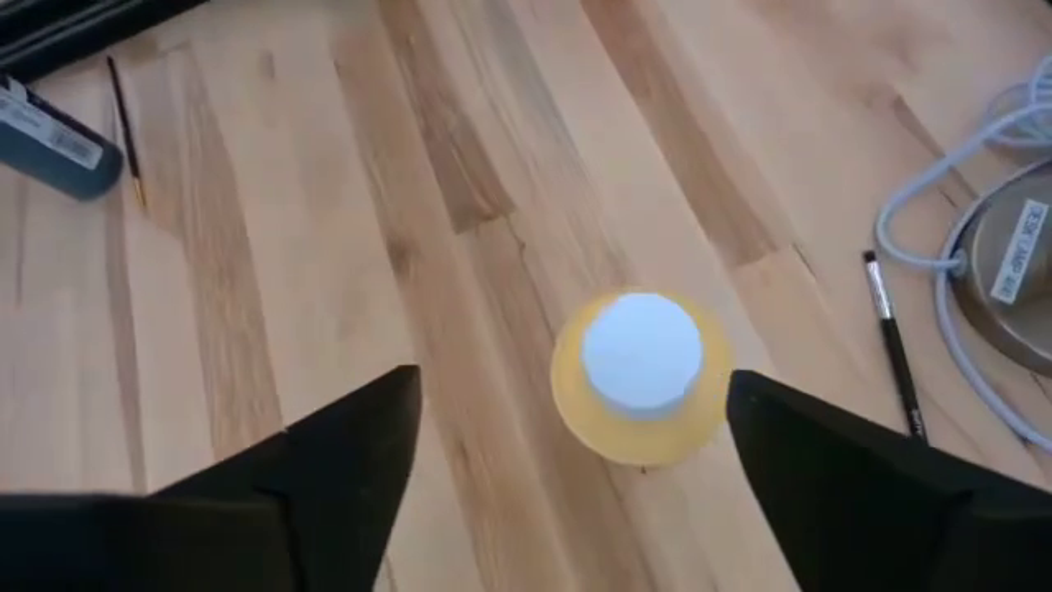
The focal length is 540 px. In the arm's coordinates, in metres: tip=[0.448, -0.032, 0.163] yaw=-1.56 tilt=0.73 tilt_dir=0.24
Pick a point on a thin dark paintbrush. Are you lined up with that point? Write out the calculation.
Thin dark paintbrush: pixel (891, 344)
Spot straight below the gripper: (591, 413)
Gap right in the picture ≈ 0.137 m
Gap up in the picture ≈ 0.049 m
Picture right, in the arm's axes = (cos(yaw), sin(yaw)) = (cos(-1.56), sin(-1.56)) = (0.011, -1.000)
Picture up, in the arm's axes = (-sin(yaw), cos(yaw)) = (1.000, 0.011)
Move = gap right · picture right + gap up · picture up = 0.137 · (0.011, -1.000) + 0.049 · (1.000, 0.011) = (0.051, -0.136) m
Target = tip + move = (0.448, -0.032) + (0.051, -0.136) = (0.499, -0.168) m
Distance to move = √(0.051² + (-0.136)²) = 0.145 m
Lined up (within 0.02 m)? 0.145 ≥ 0.02, so no
